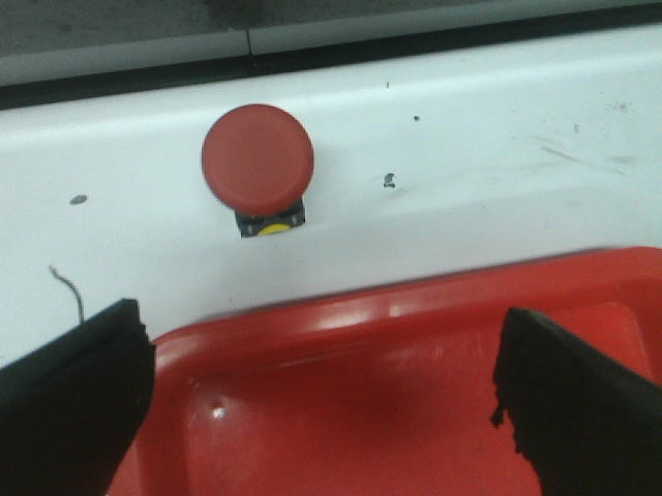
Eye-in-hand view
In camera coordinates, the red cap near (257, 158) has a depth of 18.0cm.
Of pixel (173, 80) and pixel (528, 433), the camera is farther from pixel (173, 80).
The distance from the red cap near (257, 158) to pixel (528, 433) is 12.4cm.
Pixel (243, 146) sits 18.0cm from the camera.
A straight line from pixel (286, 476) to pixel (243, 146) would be 14.8cm long.
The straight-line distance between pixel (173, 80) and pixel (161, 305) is 11.3cm.
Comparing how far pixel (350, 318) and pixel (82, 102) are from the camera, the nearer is pixel (350, 318).
